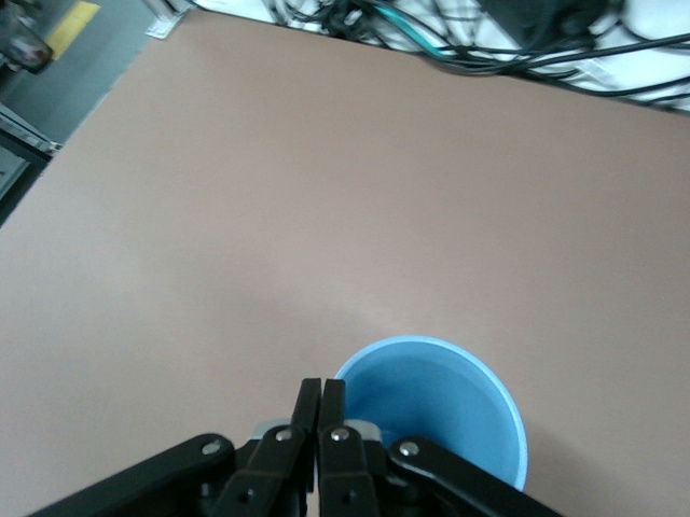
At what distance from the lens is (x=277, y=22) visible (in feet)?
1.85

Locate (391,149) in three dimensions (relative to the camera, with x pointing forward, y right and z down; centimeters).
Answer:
(41.7, 4.3, -11.4)

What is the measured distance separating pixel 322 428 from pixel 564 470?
0.22 metres

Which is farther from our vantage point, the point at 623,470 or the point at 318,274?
the point at 318,274

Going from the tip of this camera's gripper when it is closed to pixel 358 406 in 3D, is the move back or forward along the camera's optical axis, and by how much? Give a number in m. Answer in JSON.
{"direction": "forward", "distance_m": 0.025}

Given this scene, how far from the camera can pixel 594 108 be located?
356mm

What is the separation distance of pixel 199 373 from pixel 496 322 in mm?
272

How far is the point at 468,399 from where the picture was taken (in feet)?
0.58

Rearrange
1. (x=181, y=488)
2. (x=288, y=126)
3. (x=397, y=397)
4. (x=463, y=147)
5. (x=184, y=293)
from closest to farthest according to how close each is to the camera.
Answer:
(x=181, y=488) → (x=397, y=397) → (x=463, y=147) → (x=184, y=293) → (x=288, y=126)

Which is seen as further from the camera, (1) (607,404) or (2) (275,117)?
(2) (275,117)

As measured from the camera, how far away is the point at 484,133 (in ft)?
1.26

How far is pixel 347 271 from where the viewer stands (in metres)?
0.38

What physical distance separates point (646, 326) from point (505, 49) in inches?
11.06

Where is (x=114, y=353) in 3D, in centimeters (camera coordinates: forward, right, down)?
(44.4, -25.0, 9.7)

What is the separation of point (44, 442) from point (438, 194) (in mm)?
472

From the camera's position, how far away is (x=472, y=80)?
41.4 cm

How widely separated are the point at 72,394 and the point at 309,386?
413 mm

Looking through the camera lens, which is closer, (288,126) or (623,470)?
(623,470)

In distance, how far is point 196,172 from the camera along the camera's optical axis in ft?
1.66

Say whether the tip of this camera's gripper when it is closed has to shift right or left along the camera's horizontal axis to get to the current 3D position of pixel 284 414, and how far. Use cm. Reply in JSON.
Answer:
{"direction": "left", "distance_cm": 4.4}

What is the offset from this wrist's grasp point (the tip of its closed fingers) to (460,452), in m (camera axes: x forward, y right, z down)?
(0.030, 0.063, 0.027)

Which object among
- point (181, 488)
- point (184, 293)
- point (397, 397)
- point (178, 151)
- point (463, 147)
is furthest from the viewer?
point (178, 151)

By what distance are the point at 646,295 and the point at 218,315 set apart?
0.36 meters

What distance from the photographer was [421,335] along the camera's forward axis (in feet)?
1.11

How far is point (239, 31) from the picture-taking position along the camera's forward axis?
595 mm

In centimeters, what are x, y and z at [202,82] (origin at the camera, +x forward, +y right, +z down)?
(57.8, -20.3, -25.2)

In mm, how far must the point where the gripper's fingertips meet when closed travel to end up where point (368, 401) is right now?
35
